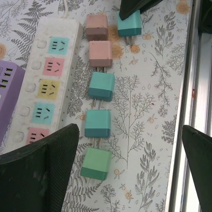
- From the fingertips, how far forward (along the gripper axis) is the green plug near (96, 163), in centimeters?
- Approx. 2.3 centimeters
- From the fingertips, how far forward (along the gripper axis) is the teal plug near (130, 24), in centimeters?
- Approx. 23.4 centimeters
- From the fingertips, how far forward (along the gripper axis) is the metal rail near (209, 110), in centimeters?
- Approx. 11.9 centimeters
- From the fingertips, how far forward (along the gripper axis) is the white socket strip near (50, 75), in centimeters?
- Approx. 15.1 centimeters
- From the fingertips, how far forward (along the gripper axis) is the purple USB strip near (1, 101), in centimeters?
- Approx. 10.7 centimeters
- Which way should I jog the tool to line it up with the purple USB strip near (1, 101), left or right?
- Left
